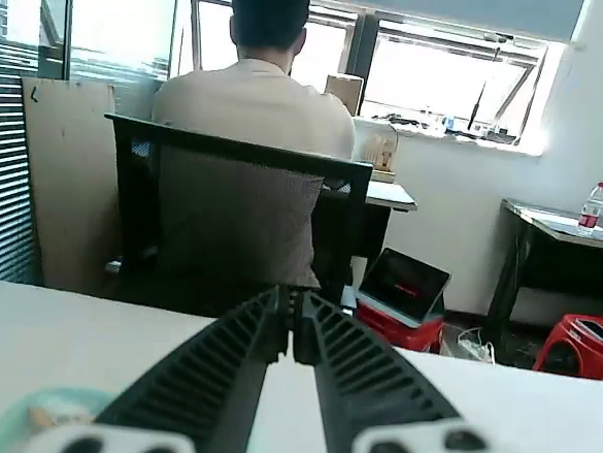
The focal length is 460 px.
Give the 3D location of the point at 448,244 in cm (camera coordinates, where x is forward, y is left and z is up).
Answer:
(233.1, -74.4, -8.9)

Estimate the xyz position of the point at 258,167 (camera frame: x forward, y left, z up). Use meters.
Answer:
(0.826, 0.077, 0.104)

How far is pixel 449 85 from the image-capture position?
2142mm

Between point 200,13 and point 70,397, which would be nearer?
point 70,397

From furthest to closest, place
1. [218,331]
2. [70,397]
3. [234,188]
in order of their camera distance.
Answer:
1. [234,188]
2. [70,397]
3. [218,331]

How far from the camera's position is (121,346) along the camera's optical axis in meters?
0.494

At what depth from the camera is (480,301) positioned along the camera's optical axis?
2.407 m

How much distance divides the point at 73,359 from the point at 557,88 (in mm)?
2263

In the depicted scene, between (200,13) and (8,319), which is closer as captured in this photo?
(8,319)

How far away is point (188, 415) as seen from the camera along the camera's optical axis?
0.287 feet

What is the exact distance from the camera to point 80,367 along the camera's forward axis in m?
0.453

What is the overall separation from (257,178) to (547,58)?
1822 millimetres

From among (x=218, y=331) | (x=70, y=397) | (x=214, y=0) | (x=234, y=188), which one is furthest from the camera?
(x=214, y=0)

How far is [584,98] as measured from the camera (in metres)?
2.094

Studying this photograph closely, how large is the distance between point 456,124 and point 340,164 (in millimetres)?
1602

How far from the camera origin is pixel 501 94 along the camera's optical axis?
213.3cm

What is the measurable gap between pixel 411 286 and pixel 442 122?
0.895m

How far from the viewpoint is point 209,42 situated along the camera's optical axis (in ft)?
6.666

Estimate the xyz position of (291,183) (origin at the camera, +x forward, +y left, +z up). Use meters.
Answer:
(0.850, 0.019, 0.079)

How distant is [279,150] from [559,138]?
74.02 inches

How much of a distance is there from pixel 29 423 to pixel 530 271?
2160mm

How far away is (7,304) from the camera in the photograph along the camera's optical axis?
526 mm

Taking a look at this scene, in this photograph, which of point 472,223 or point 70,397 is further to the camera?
point 472,223
